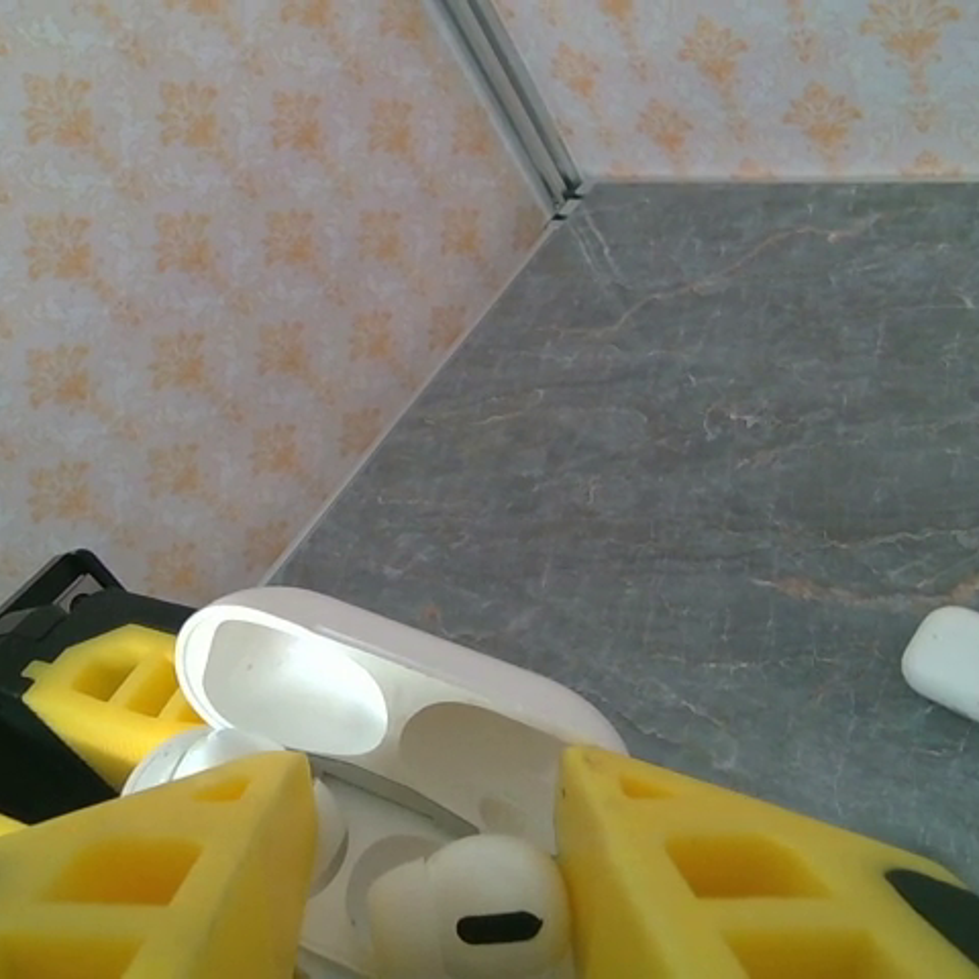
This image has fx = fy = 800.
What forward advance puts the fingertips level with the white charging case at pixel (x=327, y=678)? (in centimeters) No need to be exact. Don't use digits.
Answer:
Two centimetres.
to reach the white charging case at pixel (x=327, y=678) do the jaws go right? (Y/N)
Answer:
N.
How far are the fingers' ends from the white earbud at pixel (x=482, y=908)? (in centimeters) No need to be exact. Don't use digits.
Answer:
Two centimetres.
